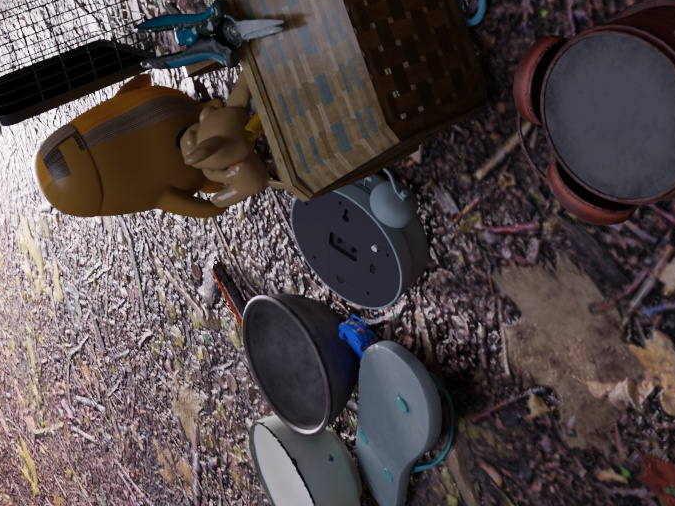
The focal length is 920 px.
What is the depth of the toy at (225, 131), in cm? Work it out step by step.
Edges: (241, 72), (218, 207)
Real size ≈ 13.9 cm
Size in the image = √((241 - 218)² + (207 - 72)²) = 137 px
Distance = focal length × real size / size in the image = 920 × 13.9 / 137 = 93.3 cm
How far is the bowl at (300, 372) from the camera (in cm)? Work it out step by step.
Edges: (300, 295), (300, 433)
Real size ≈ 13.8 cm
Size in the image = 433 - 295 = 138 px
Distance = focal length × real size / size in the image = 920 × 13.8 / 138 = 92.0 cm
